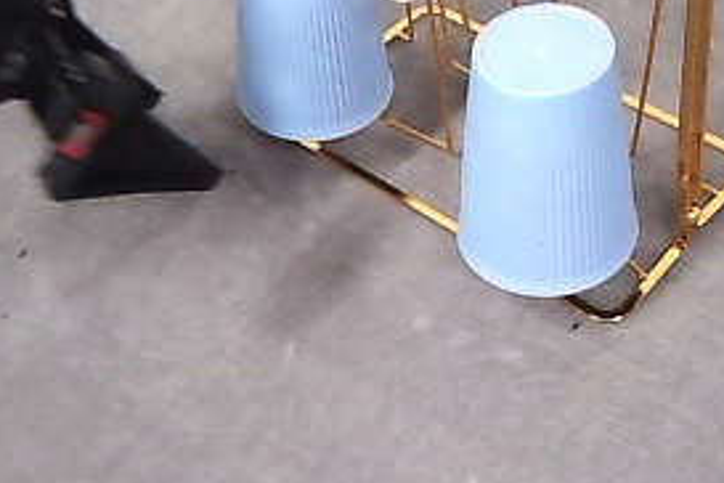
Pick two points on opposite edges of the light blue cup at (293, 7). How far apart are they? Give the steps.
Real size ≈ 6.2 cm
Edge pixels: (240, 9), (378, 6)
Size in the image = sqrt((378 - 240)^2 + (9 - 6)^2) = 138 px
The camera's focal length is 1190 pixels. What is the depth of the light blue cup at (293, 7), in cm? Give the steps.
Depth = focal length * real size / size in the image = 1190 * 6.2 / 138 = 53.5 cm
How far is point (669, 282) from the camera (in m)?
0.571
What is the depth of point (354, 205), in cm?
62.9
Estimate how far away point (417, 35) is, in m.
0.698
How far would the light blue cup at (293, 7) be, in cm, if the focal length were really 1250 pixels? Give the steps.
Depth = focal length * real size / size in the image = 1250 * 6.2 / 138 = 56.2 cm
